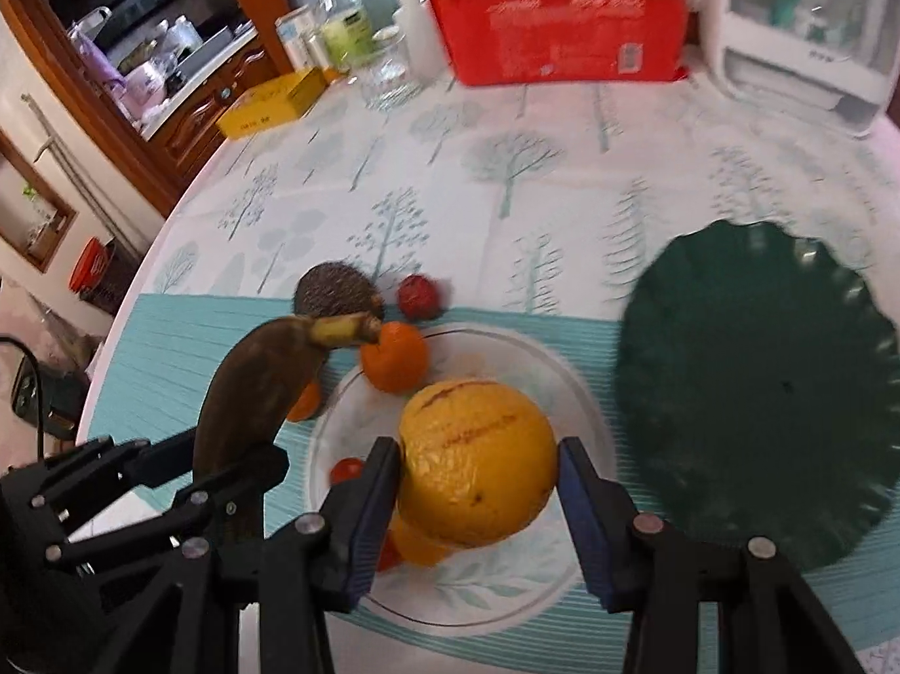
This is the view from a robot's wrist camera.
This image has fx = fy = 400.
Q: Estimate the red fruit's real width, not how big it looks in the image. No need to be exact.
A: 3 cm
Q: What's the z-distance of the empty dark green scalloped plate at column 765, row 409 from the camera? No need to be exact.
A: 20 cm
Q: Please tell me the depth of the red carton as seen from the camera. No need to be exact.
A: 34 cm
Q: Estimate depth: the white plate at column 542, row 580. No need to be exact.
A: 20 cm
Q: What depth would a depth sensor at the camera report for the red fruit? No need to be exact.
A: 27 cm
